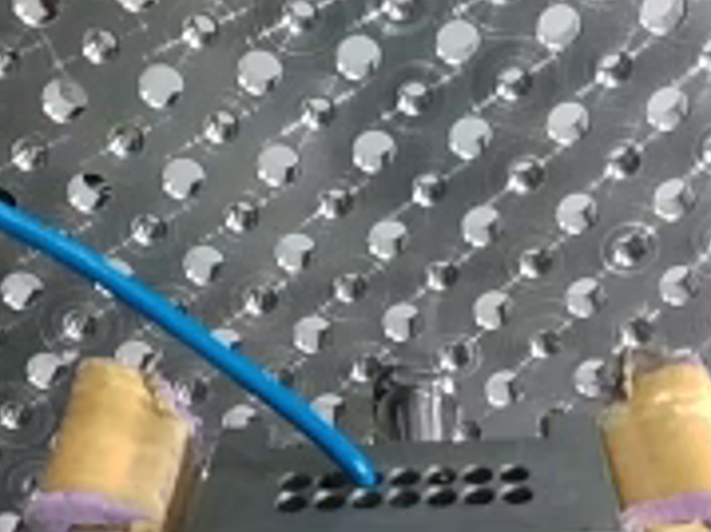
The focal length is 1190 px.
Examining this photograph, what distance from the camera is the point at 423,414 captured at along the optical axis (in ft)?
0.84

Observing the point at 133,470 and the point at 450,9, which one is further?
the point at 450,9

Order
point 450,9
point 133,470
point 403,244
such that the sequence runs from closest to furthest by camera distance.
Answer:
1. point 133,470
2. point 450,9
3. point 403,244

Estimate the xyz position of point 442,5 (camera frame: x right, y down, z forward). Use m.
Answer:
(0.017, -0.050, 0.229)

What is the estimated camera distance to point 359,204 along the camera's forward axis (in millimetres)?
247

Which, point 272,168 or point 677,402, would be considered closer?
point 677,402

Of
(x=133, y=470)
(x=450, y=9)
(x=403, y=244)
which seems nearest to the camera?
(x=133, y=470)

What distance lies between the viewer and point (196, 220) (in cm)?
24.9

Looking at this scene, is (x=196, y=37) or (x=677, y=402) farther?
(x=196, y=37)

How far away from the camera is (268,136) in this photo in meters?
0.24

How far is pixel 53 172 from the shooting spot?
9.67 inches

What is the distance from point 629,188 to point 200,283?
9.2 centimetres

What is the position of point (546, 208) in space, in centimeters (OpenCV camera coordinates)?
(4.0, -1.2, 24.7)

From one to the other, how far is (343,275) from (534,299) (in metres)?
0.04

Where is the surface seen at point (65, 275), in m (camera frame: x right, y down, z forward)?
(-0.061, 0.002, 0.255)

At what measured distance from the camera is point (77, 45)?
0.23 m

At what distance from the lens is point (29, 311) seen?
0.851 ft

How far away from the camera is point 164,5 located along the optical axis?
23.0 cm

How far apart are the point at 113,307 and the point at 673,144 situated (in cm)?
12.3

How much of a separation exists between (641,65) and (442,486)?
0.459 ft

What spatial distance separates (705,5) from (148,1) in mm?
107

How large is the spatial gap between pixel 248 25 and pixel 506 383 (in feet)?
0.32

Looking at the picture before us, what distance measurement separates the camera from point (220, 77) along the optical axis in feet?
0.78
